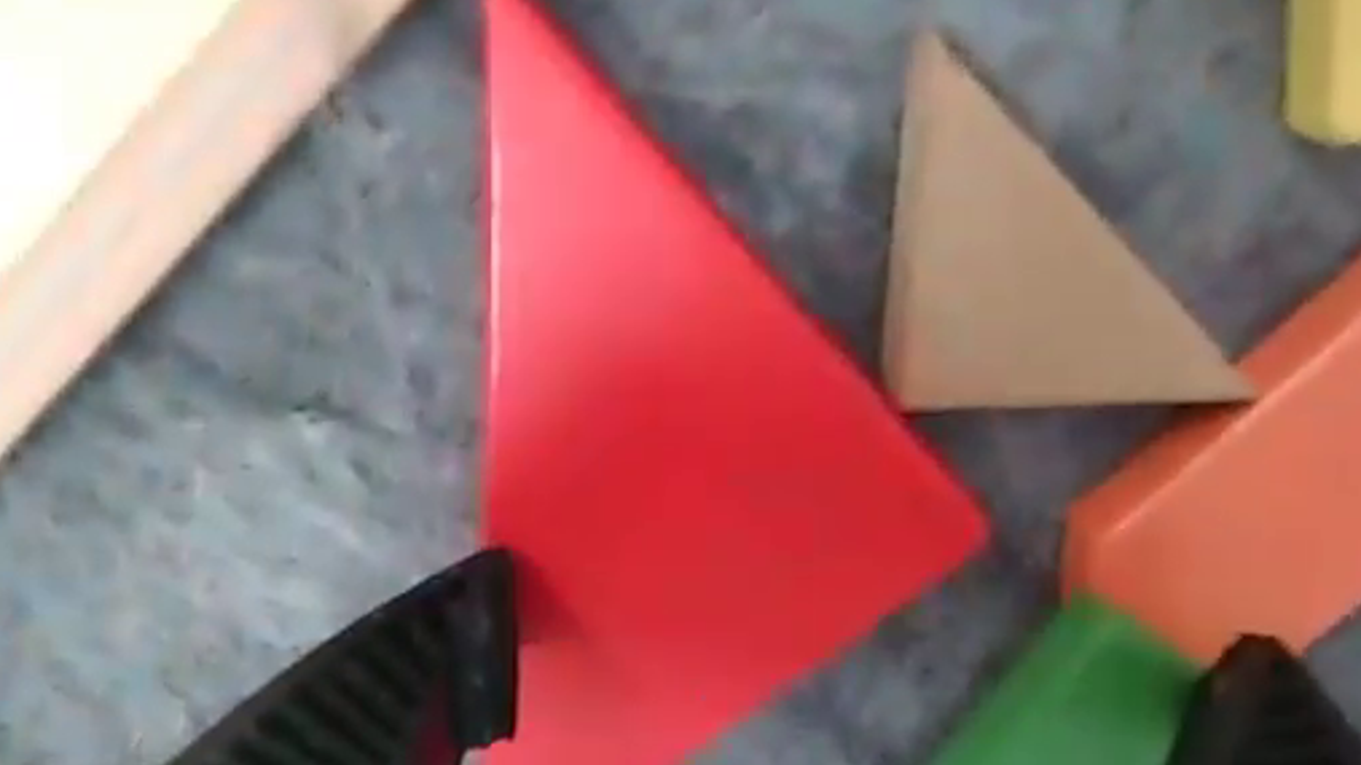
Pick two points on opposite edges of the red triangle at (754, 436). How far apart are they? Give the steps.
Physical size: about 4.2 cm
Endpoints: (485, 434), (920, 438)
Size in the image = sqrt((920 - 485)^2 + (438 - 434)^2) = 435 px
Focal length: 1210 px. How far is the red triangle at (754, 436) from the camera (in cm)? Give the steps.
Distance from the camera = focal length * physical size / size in the image = 1210 * 4.2 / 435 = 11.7 cm
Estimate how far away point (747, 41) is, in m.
0.111
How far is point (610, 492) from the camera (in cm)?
11.8
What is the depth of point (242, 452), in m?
0.125
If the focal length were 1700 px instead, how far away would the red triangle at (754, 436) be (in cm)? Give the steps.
Distance from the camera = focal length * physical size / size in the image = 1700 * 4.2 / 435 = 16.4 cm
